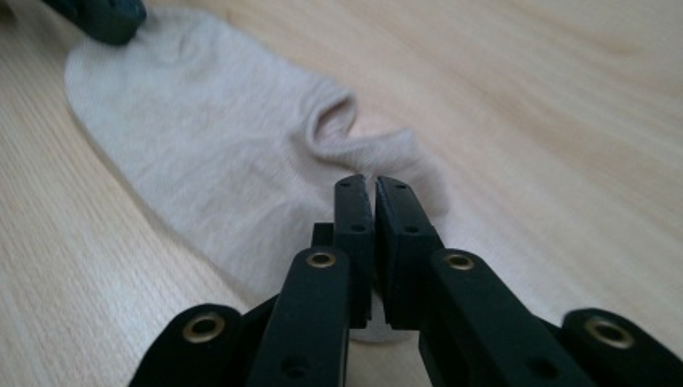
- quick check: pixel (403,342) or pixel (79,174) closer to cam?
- Pixel (403,342) is in front.
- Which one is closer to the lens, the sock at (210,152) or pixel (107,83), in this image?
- That's the sock at (210,152).
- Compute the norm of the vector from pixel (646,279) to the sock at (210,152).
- approx 0.152 m
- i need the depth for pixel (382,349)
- About 0.092 m.
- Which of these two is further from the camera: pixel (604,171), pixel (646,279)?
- Pixel (604,171) is the farther one.
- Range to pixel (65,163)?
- Maybe 0.134 m.
